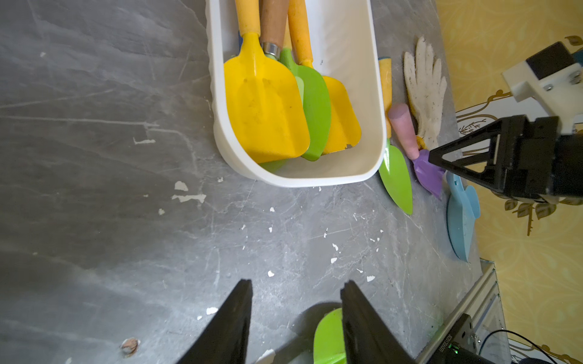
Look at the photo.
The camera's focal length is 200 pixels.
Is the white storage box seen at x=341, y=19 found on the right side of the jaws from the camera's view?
Yes.
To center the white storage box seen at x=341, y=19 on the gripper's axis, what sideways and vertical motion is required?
Right 5.7 cm, up 13.4 cm.
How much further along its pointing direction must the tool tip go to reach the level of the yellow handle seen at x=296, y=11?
~19.9 cm.
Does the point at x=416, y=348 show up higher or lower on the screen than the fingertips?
Lower.
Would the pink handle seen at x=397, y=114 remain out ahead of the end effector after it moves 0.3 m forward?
No.
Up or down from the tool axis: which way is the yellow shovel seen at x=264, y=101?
Up.
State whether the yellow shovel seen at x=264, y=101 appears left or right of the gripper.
Left.
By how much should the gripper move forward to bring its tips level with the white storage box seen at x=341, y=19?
~22.7 cm.
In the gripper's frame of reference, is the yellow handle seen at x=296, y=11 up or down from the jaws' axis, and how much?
Up 13.6 cm.
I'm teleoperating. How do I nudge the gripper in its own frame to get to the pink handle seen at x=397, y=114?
Right 14.0 cm, up 3.5 cm, forward 21.2 cm.
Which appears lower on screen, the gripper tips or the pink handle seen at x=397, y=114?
The gripper tips.
